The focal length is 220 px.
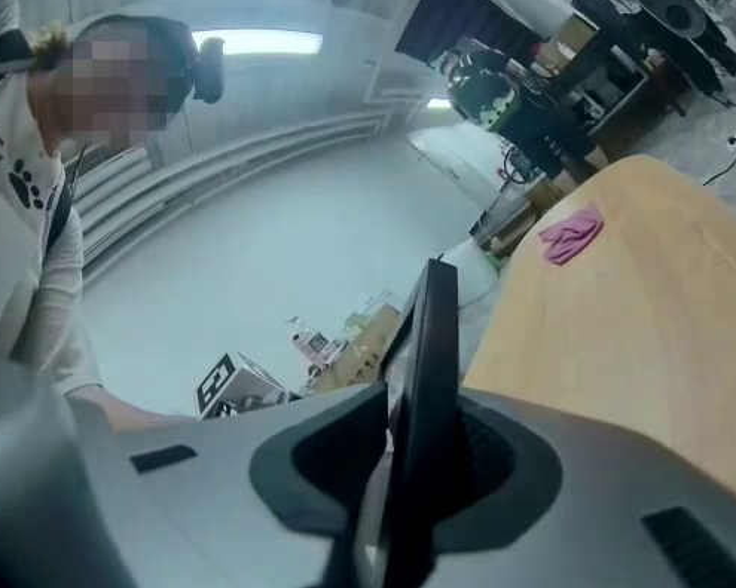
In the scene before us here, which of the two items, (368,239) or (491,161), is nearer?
(368,239)

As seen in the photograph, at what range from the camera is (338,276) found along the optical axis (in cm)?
193.6

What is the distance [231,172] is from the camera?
193.4 cm

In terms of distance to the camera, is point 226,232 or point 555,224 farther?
point 226,232

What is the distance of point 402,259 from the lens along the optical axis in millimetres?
2225

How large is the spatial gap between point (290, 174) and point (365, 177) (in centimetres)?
90.3

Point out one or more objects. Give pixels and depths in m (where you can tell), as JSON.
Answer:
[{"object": "pink cloth", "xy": [574, 236], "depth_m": 0.339}, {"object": "table", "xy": [672, 348]}]

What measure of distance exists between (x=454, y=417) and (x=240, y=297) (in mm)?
1860

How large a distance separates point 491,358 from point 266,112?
2792 mm

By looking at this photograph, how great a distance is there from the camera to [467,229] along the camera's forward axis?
9.313 feet

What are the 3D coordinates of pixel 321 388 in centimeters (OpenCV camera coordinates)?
(-18.4, 36.6, 85.0)

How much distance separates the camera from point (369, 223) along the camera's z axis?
2297mm

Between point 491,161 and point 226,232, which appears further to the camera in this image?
point 491,161

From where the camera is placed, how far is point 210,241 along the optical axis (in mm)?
1728

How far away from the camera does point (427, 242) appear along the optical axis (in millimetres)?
2441

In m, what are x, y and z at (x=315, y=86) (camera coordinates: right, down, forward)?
(-0.674, -2.294, 1.946)

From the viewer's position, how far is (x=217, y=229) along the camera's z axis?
5.863 feet

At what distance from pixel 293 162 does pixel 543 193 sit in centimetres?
279.3
